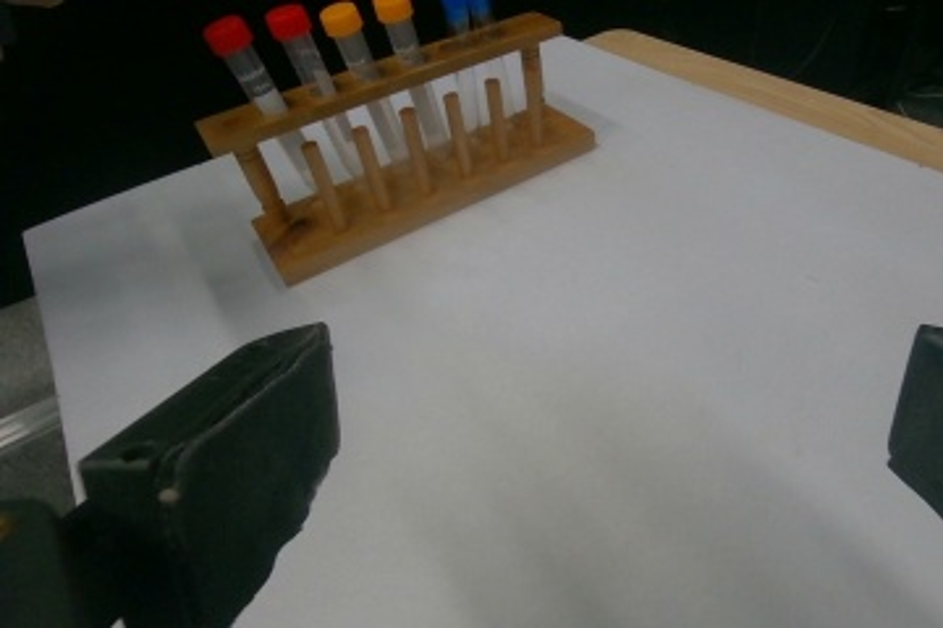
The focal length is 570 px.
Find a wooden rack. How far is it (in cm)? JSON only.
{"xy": [318, 228], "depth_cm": 36.1}
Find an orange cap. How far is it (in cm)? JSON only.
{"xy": [341, 27], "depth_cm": 31.8}
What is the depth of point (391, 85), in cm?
34.5
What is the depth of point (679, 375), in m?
0.274
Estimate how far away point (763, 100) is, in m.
0.506
